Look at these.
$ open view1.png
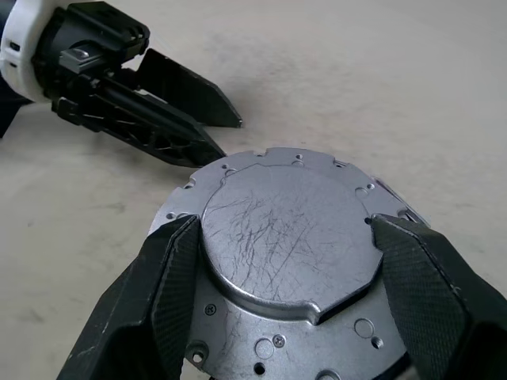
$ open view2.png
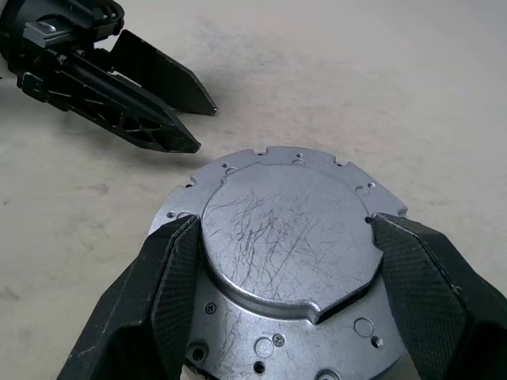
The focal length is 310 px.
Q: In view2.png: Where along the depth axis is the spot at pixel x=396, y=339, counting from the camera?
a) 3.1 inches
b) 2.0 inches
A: a)
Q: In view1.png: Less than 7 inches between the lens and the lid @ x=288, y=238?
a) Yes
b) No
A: a)
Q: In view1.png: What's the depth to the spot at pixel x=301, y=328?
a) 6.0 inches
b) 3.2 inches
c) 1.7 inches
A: b)
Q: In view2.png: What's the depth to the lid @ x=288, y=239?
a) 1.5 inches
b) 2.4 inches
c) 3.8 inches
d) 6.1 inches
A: c)
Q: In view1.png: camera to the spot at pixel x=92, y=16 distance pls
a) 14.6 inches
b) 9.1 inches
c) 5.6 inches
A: c)
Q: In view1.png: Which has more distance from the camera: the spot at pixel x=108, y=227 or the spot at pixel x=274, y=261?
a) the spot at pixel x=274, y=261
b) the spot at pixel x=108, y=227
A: b)
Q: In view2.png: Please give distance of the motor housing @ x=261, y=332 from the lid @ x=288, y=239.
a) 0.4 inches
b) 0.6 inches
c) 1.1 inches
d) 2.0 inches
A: c)
